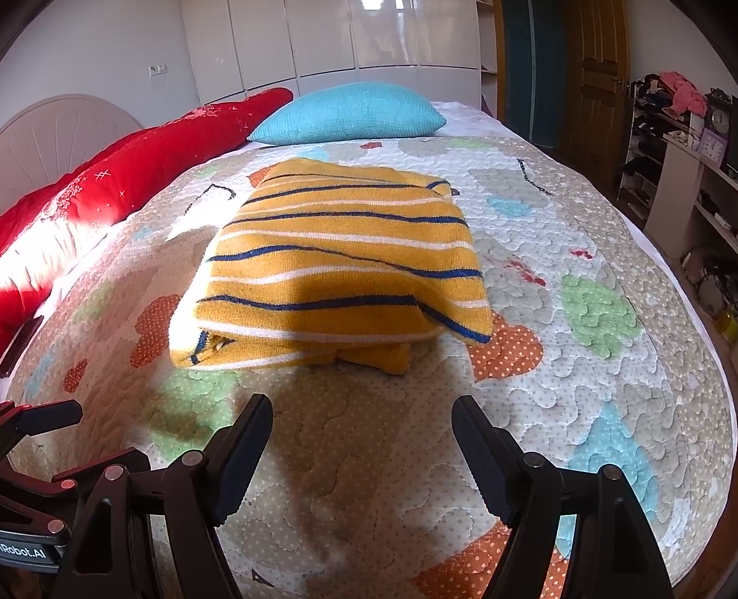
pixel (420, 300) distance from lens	0.160 m.
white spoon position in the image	Not found.
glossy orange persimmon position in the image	Not in the image.
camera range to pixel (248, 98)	0.978 m.
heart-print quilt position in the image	(584, 373)
